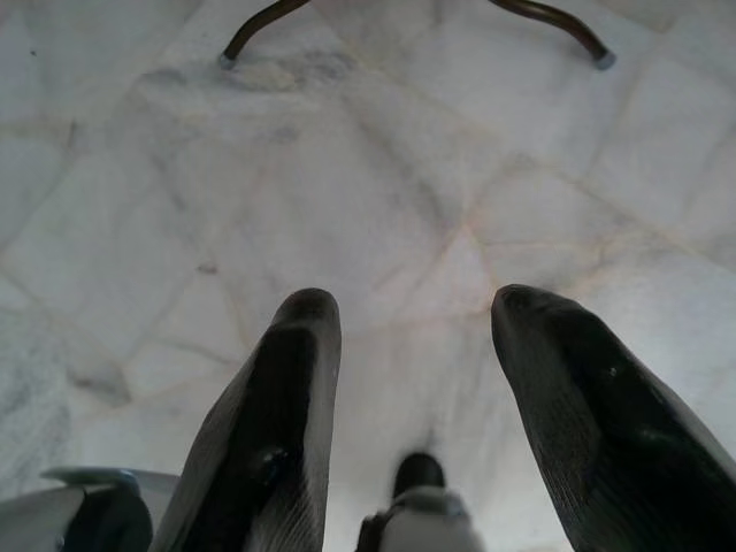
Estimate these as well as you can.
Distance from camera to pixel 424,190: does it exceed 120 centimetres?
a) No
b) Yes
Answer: a
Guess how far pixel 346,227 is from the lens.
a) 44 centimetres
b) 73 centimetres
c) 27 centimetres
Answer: b
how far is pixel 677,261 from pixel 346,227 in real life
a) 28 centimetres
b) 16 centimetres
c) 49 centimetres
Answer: c
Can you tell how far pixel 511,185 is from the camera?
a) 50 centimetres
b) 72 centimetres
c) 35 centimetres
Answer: b
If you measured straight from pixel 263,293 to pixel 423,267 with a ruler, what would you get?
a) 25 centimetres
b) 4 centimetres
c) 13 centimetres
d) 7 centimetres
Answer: a
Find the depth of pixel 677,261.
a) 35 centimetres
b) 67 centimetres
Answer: b
